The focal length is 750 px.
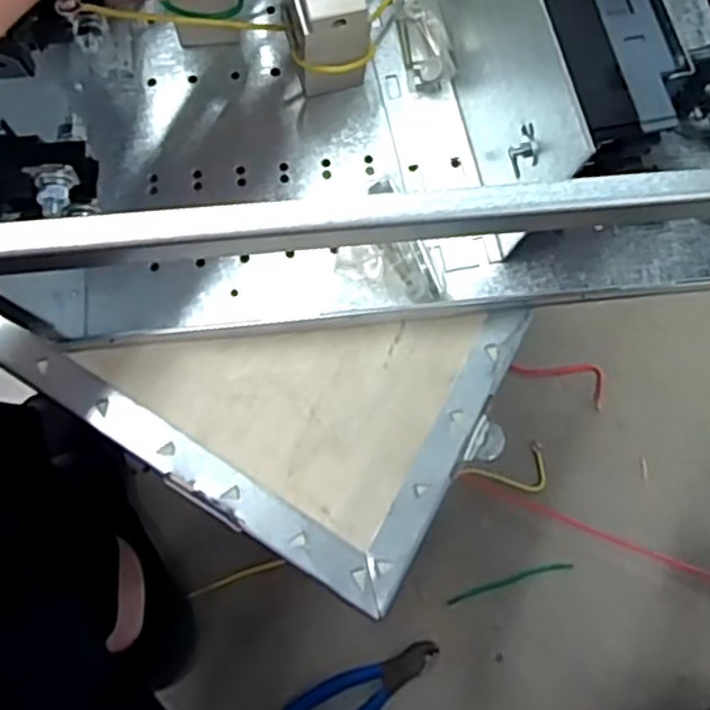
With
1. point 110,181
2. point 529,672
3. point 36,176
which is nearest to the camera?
point 36,176

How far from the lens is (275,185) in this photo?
16.54 inches

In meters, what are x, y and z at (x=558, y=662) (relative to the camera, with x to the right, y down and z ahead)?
(0.204, 0.292, 0.850)

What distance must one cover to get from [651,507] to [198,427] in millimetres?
644

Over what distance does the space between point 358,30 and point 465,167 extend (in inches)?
4.09

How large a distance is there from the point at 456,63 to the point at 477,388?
184 mm

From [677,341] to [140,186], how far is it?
691 millimetres

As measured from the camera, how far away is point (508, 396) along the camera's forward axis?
0.87 m

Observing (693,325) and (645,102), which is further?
(693,325)

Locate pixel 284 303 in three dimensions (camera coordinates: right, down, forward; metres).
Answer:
(-0.038, -0.031, 0.405)

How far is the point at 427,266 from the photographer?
41.1cm

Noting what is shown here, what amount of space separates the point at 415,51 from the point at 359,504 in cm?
25.7

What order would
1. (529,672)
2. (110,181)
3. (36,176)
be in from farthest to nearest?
1. (529,672)
2. (110,181)
3. (36,176)

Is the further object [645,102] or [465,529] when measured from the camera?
[465,529]

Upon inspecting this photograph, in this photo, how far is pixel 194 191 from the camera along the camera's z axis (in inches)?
16.48

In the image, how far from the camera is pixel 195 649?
0.83 m

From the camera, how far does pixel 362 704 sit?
2.721 feet

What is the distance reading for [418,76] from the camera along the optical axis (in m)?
0.42

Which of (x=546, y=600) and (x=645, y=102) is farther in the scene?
(x=546, y=600)

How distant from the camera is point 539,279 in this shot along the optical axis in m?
0.42

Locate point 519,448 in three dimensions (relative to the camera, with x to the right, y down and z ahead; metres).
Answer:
(0.180, 0.091, 0.873)

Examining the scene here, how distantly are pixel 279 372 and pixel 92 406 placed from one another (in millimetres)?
98

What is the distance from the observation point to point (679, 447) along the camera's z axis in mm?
900
